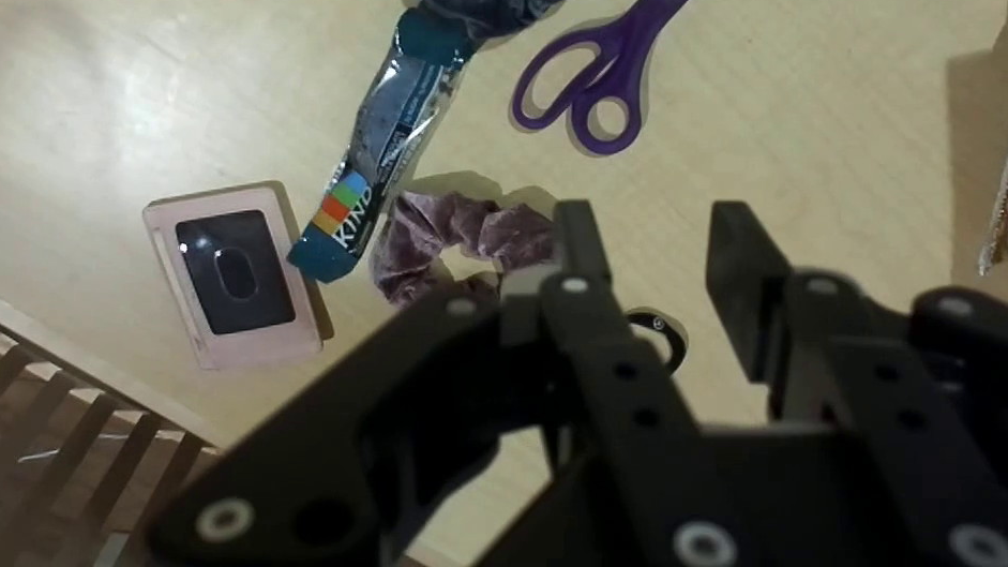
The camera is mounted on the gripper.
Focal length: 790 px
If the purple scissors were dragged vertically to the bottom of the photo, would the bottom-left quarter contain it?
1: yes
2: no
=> 2
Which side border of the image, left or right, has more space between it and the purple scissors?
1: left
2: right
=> 1
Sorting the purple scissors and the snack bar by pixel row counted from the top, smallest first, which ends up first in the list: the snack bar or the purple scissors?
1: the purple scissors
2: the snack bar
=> 1
